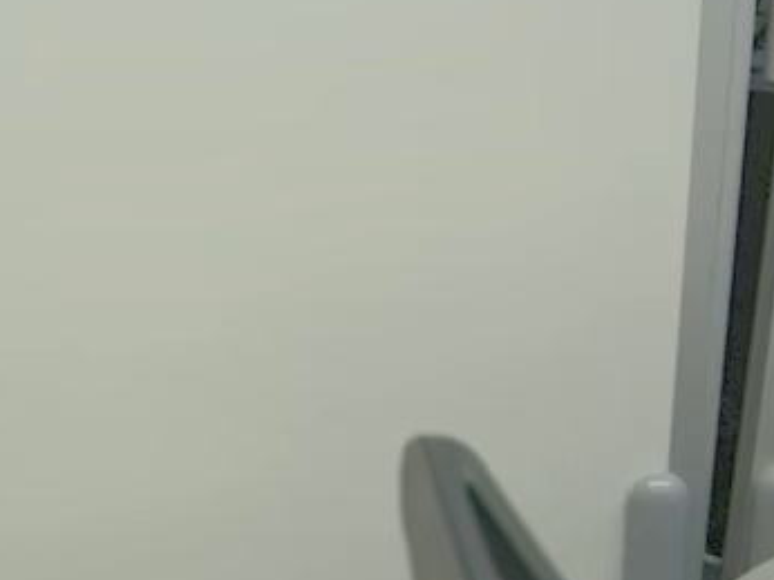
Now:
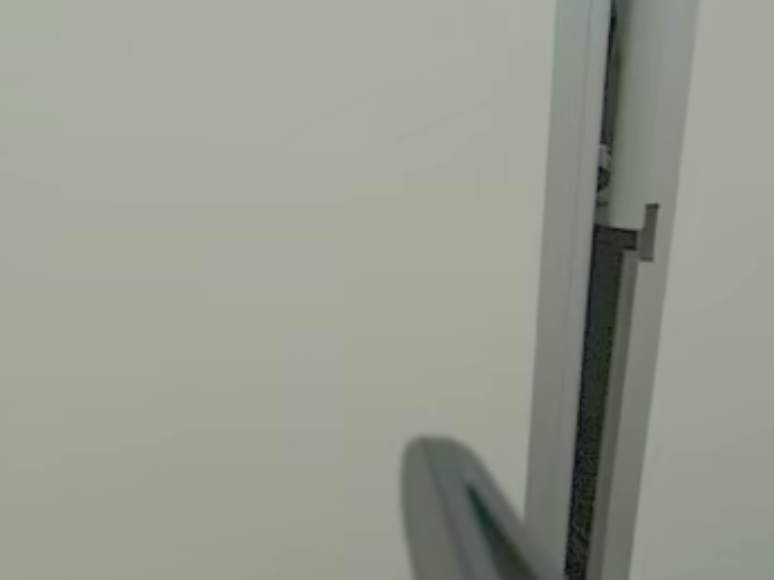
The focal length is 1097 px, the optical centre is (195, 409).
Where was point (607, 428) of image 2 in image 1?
[761, 294]
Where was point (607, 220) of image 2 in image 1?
[763, 81]
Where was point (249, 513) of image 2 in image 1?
[390, 391]
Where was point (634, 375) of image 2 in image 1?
out of view
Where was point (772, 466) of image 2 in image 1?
out of view
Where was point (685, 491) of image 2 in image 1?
out of view
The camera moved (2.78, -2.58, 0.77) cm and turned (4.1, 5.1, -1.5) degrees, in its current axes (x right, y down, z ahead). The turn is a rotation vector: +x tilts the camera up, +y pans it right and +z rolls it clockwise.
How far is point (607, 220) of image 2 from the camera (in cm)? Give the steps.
Same point in image 1: (763, 81)
Lens distortion: too large to triangulate
Depth by eye ~ 65.4 cm
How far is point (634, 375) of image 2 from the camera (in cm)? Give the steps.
Same point in image 1: out of view, so can't triangulate
Depth by eye ~ 67.7 cm
